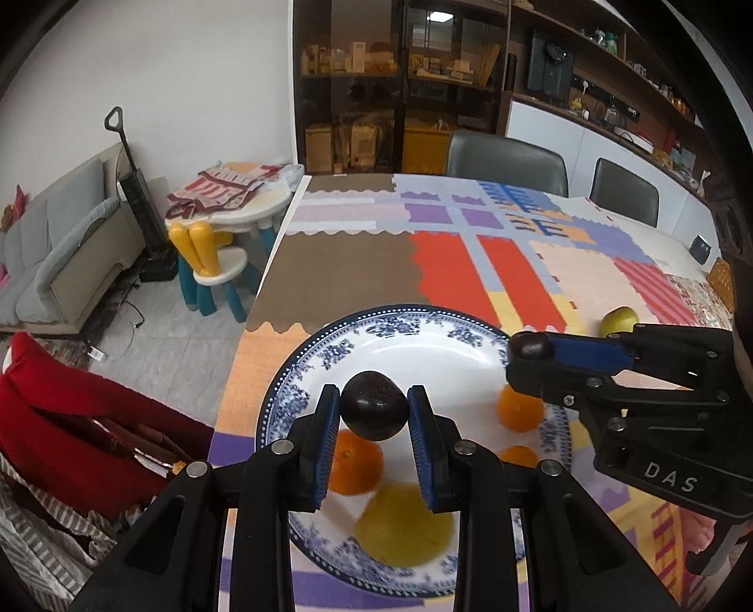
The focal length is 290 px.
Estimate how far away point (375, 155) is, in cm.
115.7
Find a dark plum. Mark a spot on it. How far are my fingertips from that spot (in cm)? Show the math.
Where the fingertips would meet: at (372, 395), depth ≈ 13.1 cm
Dark plum: at (374, 411), depth ≈ 10.8 cm
Ahead = object depth − fingertip depth = 10.8 − 13.1 = -2.3 cm
Right of the fingertips ≈ 0.1 cm
Down from the fingertips ≈ 0.0 cm
Total distance = √(ahead² + right² + down²) = √((-2.3)² + 0.1² + 0.0²) = 2.3 cm
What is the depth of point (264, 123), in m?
1.159
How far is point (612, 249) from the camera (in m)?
0.410
